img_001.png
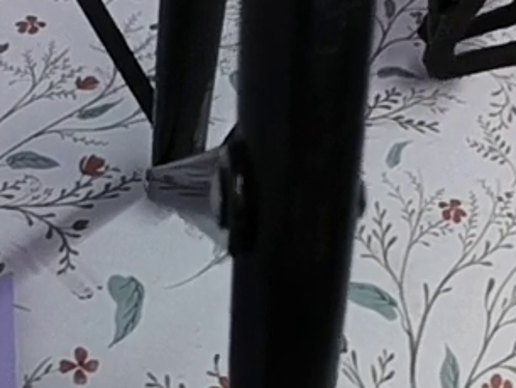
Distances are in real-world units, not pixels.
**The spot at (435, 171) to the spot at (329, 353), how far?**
21.9cm

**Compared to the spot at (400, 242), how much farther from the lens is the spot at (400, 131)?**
4.5cm

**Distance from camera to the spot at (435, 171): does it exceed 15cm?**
yes

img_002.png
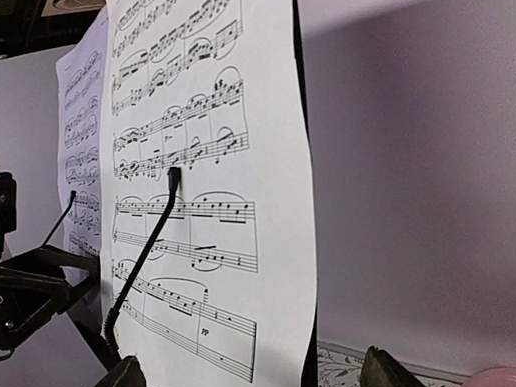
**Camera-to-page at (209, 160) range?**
14.2cm

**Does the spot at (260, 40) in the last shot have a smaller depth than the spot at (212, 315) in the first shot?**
yes

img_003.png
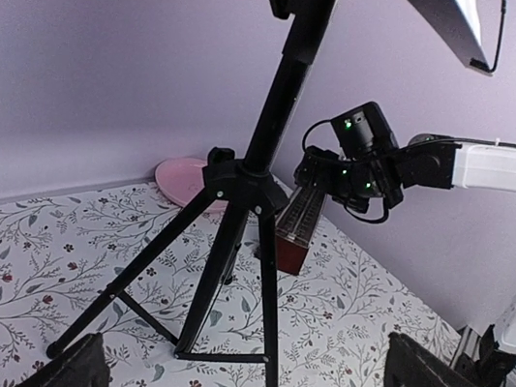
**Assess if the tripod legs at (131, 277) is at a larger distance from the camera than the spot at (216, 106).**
no

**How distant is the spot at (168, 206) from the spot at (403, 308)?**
54.5cm

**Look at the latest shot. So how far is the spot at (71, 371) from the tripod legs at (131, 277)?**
21.9cm

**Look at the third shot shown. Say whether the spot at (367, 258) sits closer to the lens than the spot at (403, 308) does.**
no

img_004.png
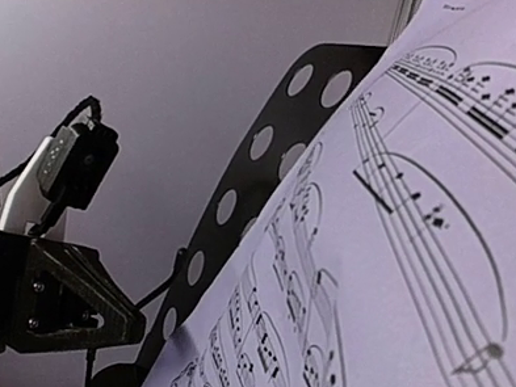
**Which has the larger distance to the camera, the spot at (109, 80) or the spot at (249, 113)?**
the spot at (249, 113)

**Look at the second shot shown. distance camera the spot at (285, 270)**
11.3cm

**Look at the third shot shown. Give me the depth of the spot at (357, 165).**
42.2cm

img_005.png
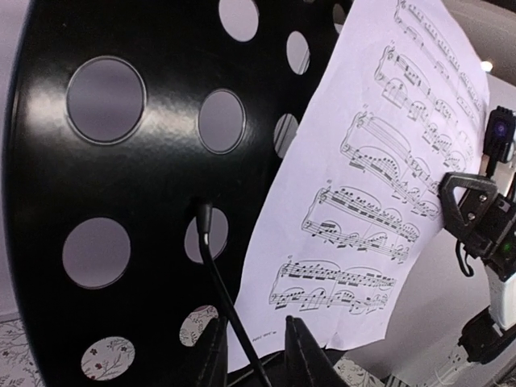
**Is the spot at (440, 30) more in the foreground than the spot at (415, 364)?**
yes

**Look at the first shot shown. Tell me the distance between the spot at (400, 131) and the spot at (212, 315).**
14.0cm

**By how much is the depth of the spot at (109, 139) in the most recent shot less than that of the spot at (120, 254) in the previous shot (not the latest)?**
68.1cm

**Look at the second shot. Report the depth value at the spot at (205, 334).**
13.9cm

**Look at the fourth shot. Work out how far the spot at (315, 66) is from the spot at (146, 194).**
53.3cm

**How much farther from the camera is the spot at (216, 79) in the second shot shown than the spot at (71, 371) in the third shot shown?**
6.7cm

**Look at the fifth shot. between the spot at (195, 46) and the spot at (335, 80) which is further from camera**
the spot at (335, 80)

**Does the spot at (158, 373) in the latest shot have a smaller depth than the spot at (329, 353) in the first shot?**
no

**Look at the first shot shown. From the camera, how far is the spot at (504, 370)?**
20.5cm

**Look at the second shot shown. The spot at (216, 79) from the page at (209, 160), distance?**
3.4cm

